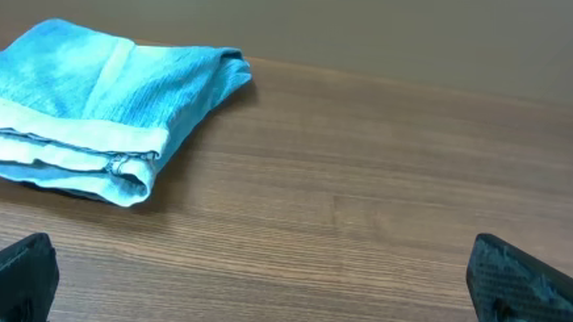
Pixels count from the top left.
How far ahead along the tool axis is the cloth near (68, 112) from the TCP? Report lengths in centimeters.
24.3 cm
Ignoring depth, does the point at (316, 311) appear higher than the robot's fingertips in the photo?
no
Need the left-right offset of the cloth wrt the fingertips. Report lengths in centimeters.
left by 16.3 cm
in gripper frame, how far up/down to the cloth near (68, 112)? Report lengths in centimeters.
down by 8.9 cm
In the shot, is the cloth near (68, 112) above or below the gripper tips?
above
